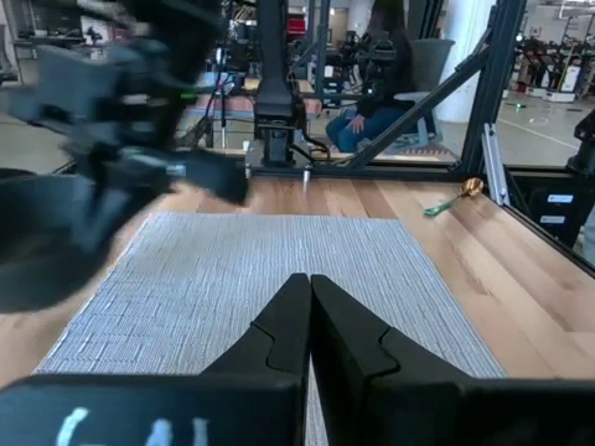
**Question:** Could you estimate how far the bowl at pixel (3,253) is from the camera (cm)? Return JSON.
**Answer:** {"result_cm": 32.2}

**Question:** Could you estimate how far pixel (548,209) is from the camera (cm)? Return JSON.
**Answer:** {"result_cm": 79.8}

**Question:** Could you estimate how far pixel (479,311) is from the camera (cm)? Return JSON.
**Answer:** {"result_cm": 40.0}

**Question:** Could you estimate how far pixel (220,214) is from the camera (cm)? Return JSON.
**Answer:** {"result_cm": 58.0}

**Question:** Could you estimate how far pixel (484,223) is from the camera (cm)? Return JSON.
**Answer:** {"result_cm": 60.4}

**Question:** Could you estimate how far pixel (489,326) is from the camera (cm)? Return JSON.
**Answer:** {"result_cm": 38.0}

